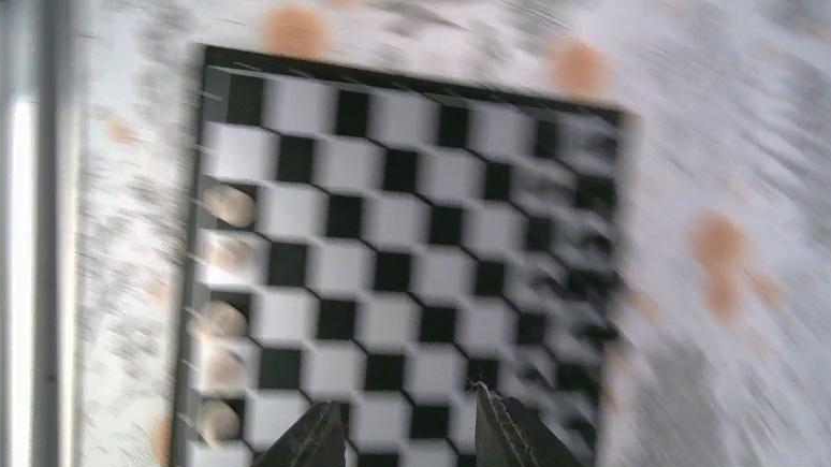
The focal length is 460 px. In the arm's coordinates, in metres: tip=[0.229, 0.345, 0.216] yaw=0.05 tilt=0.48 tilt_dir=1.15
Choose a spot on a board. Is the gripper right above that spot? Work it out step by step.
Board: pixel (417, 283)
Spot straight below the gripper: (351, 312)
Gap right in the picture: about 0.042 m
Gap up in the picture: about 0.016 m
Picture right, in the arm's axes = (cos(yaw), sin(yaw)) = (cos(0.05), sin(0.05)) = (0.999, 0.050)
Picture up, in the arm's axes = (-sin(yaw), cos(yaw)) = (-0.050, 0.999)
Move = gap right * picture right + gap up * picture up = 0.042 * (0.999, 0.050) + 0.016 * (-0.050, 0.999) = (0.041, 0.018) m
Goal = tip + move = (0.229, 0.345) + (0.041, 0.018) = (0.270, 0.363) m
Length of the move = sqrt(0.041^2 + 0.018^2) = 0.045 m
Lined up (within 0.02 m)? 0.045 >= 0.02, so no
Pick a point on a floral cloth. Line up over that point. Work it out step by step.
Floral cloth: pixel (735, 416)
Spot straight below the gripper: (351, 312)
Gap right in the picture: about 0.300 m
Gap up in the picture: about -0.095 m
Picture right, in the arm's axes = (cos(yaw), sin(yaw)) = (cos(0.05), sin(0.05)) = (0.999, 0.050)
Picture up, in the arm's axes = (-sin(yaw), cos(yaw)) = (-0.050, 0.999)
Move = gap right * picture right + gap up * picture up = 0.300 * (0.999, 0.050) + (-0.095) * (-0.050, 0.999) = (0.304, -0.080) m
Goal = tip + move = (0.229, 0.345) + (0.304, -0.080) = (0.533, 0.265) m
Length of the move = sqrt(0.304^2 + (-0.080)^2) = 0.314 m
Lined up before the move (within 0.02 m)? 0.314 >= 0.02, so no
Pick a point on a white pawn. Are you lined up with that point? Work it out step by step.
White pawn: pixel (230, 204)
Spot straight below the gripper: (351, 312)
Gap right in the picture: about -0.070 m
Gap up in the picture: about 0.066 m
Picture right, in the arm's axes = (cos(yaw), sin(yaw)) = (cos(0.05), sin(0.05)) = (0.999, 0.050)
Picture up, in the arm's axes = (-sin(yaw), cos(yaw)) = (-0.050, 0.999)
Move = gap right * picture right + gap up * picture up = -0.070 * (0.999, 0.050) + 0.066 * (-0.050, 0.999) = (-0.073, 0.062) m
Goal = tip + move = (0.229, 0.345) + (-0.073, 0.062) = (0.156, 0.407) m
Length of the move = sqrt((-0.073)^2 + 0.062^2) = 0.096 m
Lined up (within 0.02 m)? 0.096 >= 0.02, so no
